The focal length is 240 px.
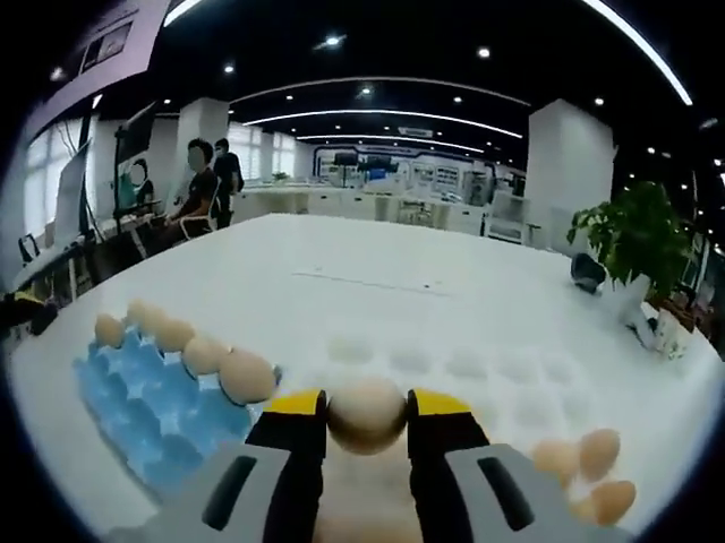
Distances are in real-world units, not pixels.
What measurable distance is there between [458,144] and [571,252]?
462.1 cm

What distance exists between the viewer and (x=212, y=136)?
2.975m

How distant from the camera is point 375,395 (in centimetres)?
9.9

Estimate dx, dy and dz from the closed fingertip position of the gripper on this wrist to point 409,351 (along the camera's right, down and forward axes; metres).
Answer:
(0.036, 0.023, 0.126)

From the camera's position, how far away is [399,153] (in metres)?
5.089

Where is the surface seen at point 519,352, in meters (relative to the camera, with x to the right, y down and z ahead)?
(0.195, 0.092, 0.250)

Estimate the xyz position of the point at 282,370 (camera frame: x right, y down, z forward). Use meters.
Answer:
(-0.075, 0.081, 0.193)

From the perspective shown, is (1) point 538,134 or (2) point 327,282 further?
(1) point 538,134

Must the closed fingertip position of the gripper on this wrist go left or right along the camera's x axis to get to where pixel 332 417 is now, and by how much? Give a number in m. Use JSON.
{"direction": "left", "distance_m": 0.027}

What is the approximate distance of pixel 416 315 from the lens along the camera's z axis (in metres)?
0.322

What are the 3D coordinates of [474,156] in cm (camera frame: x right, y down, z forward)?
(260.5, -299.8, 480.9)

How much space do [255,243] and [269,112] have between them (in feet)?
18.200

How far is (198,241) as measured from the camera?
0.588m

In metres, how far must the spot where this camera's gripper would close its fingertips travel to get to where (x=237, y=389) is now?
0.102

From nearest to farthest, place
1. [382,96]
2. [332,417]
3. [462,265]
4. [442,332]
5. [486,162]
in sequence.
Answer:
[332,417]
[442,332]
[462,265]
[382,96]
[486,162]

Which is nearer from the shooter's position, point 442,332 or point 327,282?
point 442,332

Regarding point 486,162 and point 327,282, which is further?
point 486,162

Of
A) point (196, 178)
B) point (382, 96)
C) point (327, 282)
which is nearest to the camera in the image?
point (327, 282)

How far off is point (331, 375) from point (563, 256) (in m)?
1.107

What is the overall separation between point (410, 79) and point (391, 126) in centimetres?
215.4

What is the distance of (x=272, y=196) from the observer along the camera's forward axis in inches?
114.19

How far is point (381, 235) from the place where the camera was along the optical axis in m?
0.725

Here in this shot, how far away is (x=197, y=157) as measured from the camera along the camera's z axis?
1493 mm

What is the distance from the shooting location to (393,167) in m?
5.002

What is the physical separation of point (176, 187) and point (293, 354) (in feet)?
15.066

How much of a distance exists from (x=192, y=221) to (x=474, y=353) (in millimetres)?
2111

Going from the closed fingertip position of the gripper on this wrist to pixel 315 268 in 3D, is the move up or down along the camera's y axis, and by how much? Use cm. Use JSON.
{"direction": "up", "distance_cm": 7.7}
